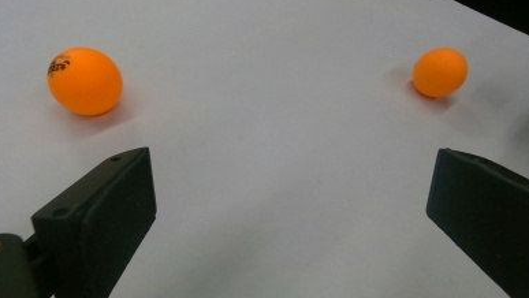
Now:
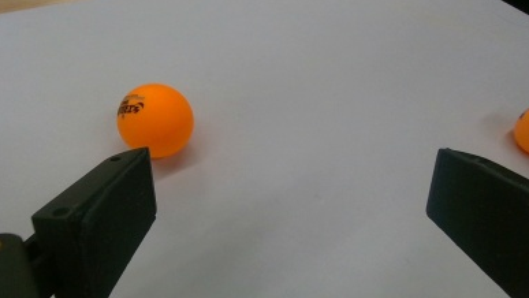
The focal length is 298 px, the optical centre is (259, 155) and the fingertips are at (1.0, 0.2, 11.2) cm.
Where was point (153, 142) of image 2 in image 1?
[85, 101]
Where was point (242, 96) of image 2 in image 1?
[172, 65]
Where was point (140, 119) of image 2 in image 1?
[68, 77]
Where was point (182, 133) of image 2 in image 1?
[112, 93]
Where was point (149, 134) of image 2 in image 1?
[80, 93]
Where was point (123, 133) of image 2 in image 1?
[54, 91]
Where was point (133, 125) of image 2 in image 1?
[63, 83]
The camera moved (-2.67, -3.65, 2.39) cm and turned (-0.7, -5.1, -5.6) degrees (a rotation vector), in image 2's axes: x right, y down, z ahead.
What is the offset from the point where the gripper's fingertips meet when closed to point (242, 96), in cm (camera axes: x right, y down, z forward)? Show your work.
Same point in image 1: (172, 65)
Lens distortion: small
Without the rotation = (172, 65) rotated by (0.7, 5.1, 5.6) degrees = (209, 56)
Parallax in y = 56 - 96 = -40 px
Pixels from centre = 56 - 155 = -99 px
Depth = (focal length × move down - pixels from centre × move ahead) / parallax = (298 × (-3.65) - (-99) × 2.39) / (-40) = (-1087.7 - (-236.61)) / (-40) = -851.09 / (-40) = 21.3 cm
Right of the camera = (x - centre x) × depth / focal length = (242 - 259) × 21.3 / 298 = -1.2 cm
Down from the camera = (y - centre y) × depth / focal length = (96 - 155) × 21.3 / 298 = -4.2 cm
Offset = (right, down, depth) - fingertips = (-1.2, -4.2, 21.3) - (1.0, 0.2, 11.2) = (-2.2, -4.4, 10.1) cm
Is that point where the fingertips would close? no
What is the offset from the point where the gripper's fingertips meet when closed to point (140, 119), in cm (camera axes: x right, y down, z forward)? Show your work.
Same point in image 1: (68, 77)
Lens distortion: small
Without the rotation = (68, 77) rotated by (0.7, 5.1, 5.6) degrees = (111, 61)
Parallax in y = 61 - 119 = -58 px
Pixels from centre = 61 - 155 = -94 px
Depth = (focal length × move down - pixels from centre × move ahead) / parallax = (298 × (-3.65) - (-94) × 2.39) / (-58) = (-1087.7 - (-224.66)) / (-58) = -863.04 / (-58) = 14.9 cm
Right of the camera = (x - centre x) × depth / focal length = (140 - 259) × 14.9 / 298 = -6.0 cm
Down from the camera = (y - centre y) × depth / focal length = (119 - 155) × 14.9 / 298 = -1.8 cm
Offset = (right, down, depth) - fingertips = (-6.0, -1.8, 14.9) - (1.0, 0.2, 11.2) = (-7.0, -2.0, 3.7) cm
Is that point where the fingertips would close? no
